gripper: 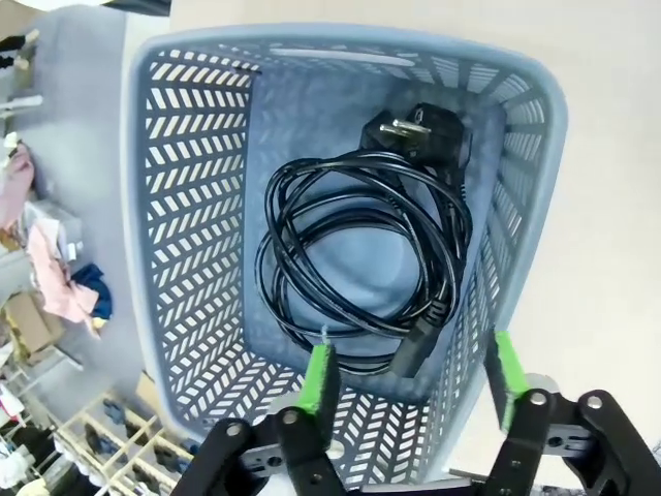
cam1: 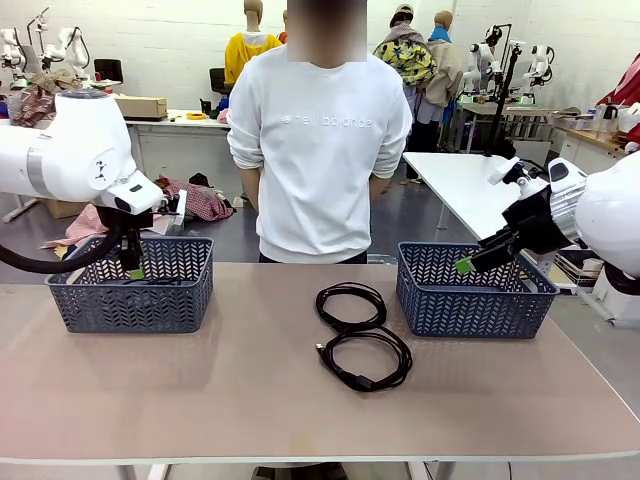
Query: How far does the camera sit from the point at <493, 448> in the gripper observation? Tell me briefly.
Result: 332 millimetres, roughly.
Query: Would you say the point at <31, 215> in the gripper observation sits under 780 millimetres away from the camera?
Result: Nope.
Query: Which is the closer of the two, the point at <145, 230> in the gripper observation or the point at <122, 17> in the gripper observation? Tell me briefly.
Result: Going with the point at <145, 230> in the gripper observation.
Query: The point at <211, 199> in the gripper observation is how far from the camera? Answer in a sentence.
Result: Its depth is about 282 millimetres.
